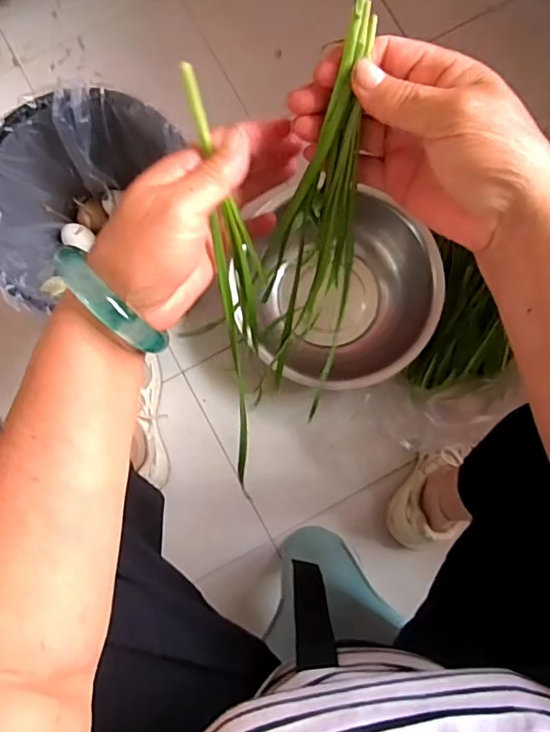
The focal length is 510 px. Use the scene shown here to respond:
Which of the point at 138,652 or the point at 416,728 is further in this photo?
the point at 138,652

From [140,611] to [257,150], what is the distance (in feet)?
1.004

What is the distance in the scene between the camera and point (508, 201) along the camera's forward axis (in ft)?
0.791

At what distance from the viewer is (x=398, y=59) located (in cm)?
25.6

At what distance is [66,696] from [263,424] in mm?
582

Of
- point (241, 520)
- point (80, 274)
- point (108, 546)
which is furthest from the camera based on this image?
point (241, 520)

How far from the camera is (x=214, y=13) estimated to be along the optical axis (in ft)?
2.885

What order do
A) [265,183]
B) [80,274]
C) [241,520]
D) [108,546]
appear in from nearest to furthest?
[80,274] < [108,546] < [265,183] < [241,520]

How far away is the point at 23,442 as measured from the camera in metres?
0.255

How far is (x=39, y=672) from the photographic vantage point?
254mm

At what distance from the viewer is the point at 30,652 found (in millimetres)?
254

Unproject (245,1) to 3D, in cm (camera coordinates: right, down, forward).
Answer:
(-5.0, -62.5, 88.0)

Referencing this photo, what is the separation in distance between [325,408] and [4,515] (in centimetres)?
61.4

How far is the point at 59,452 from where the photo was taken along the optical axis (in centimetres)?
25.7

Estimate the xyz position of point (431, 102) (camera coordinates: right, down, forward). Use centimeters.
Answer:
(7.2, -12.1, 23.6)

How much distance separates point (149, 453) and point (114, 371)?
0.506 m

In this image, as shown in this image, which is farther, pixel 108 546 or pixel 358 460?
pixel 358 460

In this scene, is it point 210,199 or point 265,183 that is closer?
point 210,199

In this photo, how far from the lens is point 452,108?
23.1 centimetres

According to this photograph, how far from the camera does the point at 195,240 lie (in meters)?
0.255

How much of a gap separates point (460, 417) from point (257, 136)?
1.827 feet

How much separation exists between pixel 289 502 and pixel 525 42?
0.881m

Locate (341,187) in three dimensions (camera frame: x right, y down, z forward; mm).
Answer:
(38, -103, 295)
